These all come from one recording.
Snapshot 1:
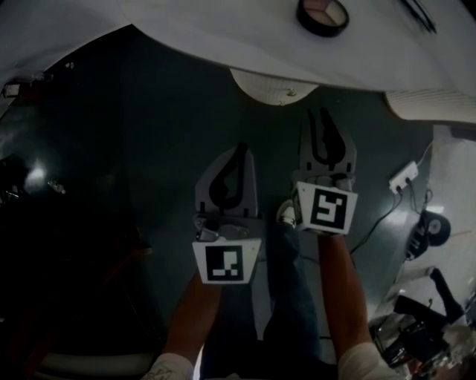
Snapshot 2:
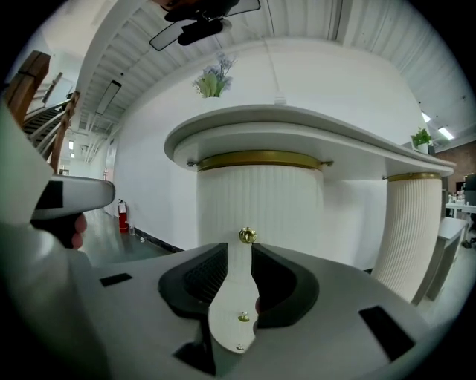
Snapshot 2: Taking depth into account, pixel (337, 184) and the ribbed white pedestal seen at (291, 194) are 63cm apart.
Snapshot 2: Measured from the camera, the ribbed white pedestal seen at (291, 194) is 18cm away.
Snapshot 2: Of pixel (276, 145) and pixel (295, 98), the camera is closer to pixel (276, 145).
